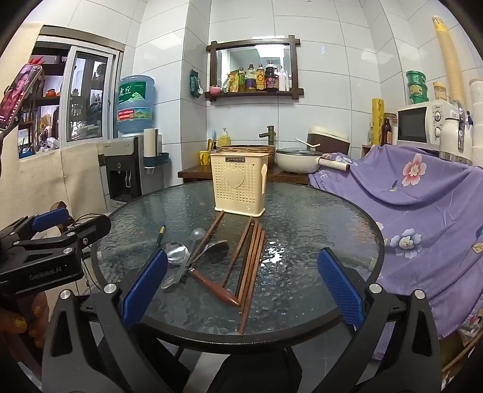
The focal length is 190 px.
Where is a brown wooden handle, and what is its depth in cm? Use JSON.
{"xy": [220, 292], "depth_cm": 21.4}
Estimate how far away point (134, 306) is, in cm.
6.4
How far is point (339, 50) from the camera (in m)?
1.02
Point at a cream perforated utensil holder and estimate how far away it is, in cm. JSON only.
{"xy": [238, 173], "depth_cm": 45.7}
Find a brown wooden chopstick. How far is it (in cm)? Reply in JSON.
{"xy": [245, 231], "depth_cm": 39.4}
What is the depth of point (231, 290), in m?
0.23
